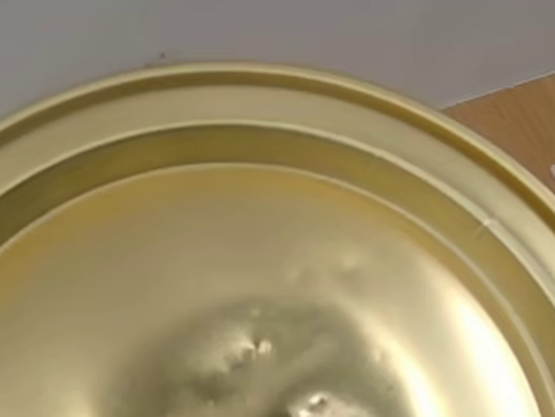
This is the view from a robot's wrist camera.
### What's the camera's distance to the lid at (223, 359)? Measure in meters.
Estimated at 0.146 meters.

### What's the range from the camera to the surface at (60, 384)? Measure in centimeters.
About 14.5 centimeters.

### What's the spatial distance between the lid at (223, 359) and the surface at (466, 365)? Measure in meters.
Best guess: 0.049 meters.

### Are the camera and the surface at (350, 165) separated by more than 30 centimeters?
nope

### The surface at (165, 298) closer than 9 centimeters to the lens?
nope

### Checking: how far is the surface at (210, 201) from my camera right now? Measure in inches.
It's 6.2 inches away.

